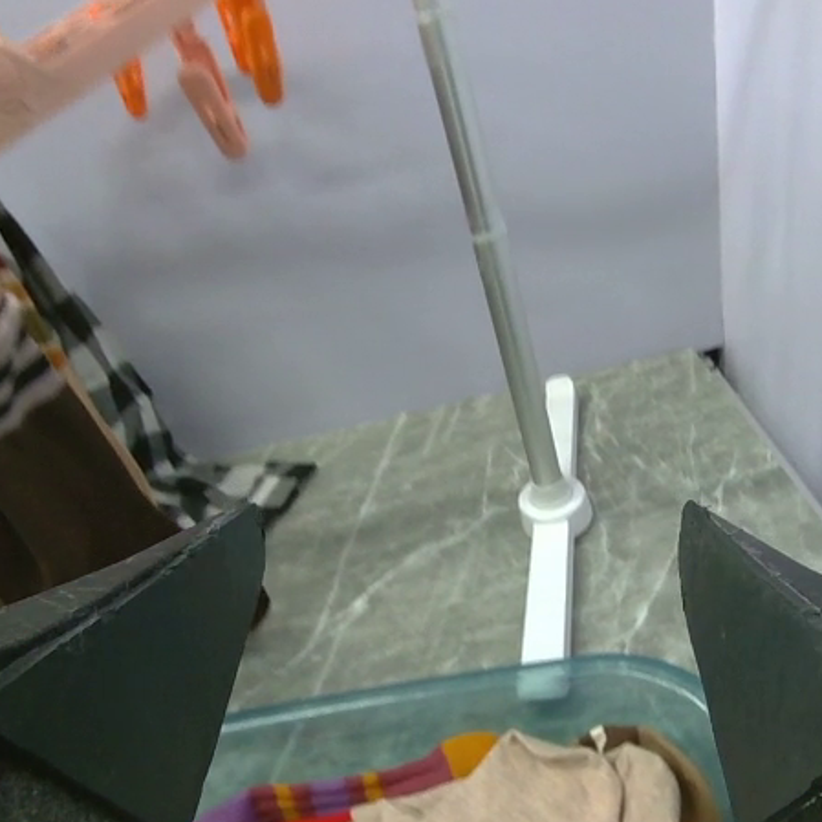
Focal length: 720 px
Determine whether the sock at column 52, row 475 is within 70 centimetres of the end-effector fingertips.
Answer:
yes
